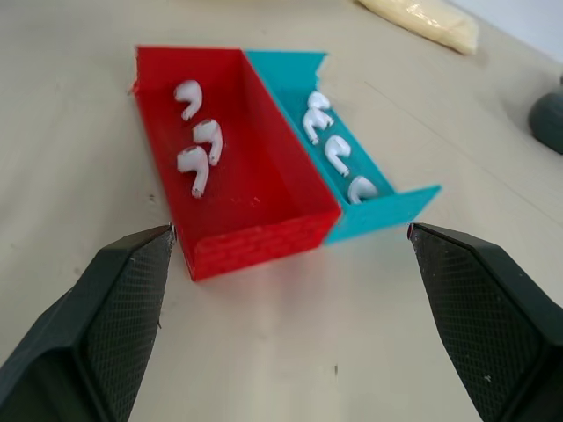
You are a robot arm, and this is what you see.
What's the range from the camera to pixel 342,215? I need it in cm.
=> Close to 18.2 centimeters.
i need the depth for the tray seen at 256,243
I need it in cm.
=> It's about 16.7 centimeters away.
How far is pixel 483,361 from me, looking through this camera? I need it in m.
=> 0.069 meters from the camera.
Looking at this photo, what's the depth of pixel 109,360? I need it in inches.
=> About 2.5 inches from the camera.
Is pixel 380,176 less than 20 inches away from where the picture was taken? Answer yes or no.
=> Yes
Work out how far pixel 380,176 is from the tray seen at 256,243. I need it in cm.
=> They're about 12.7 centimeters apart.
